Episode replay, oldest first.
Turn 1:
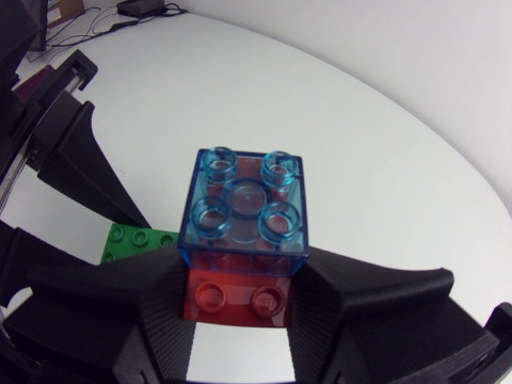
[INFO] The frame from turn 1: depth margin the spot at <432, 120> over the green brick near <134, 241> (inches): 14.6
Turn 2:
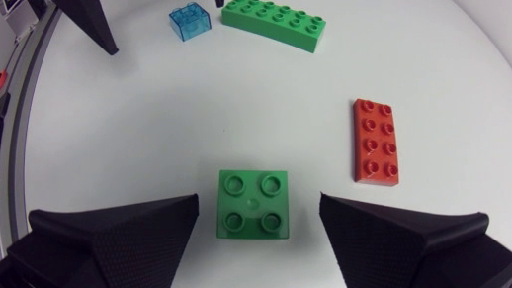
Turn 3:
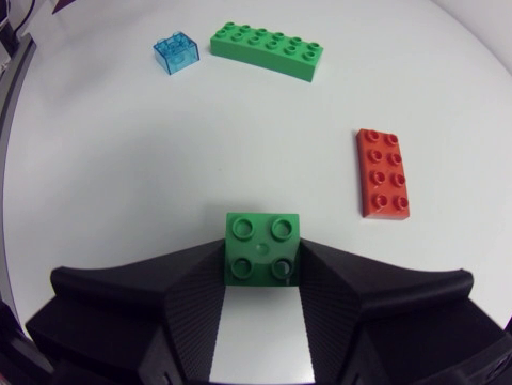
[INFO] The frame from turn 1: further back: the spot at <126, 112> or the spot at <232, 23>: spot at <232, 23>
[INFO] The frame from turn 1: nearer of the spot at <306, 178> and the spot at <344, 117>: spot at <306, 178>
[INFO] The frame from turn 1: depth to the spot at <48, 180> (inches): 3.7
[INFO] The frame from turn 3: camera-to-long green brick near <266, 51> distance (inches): 6.8
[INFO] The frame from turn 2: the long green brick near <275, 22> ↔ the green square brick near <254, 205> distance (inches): 6.1
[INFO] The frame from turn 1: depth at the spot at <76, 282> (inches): 1.4
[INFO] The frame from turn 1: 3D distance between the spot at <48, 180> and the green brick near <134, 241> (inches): 2.4
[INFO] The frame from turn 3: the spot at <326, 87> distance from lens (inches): 7.2
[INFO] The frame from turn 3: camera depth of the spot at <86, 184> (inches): 5.8
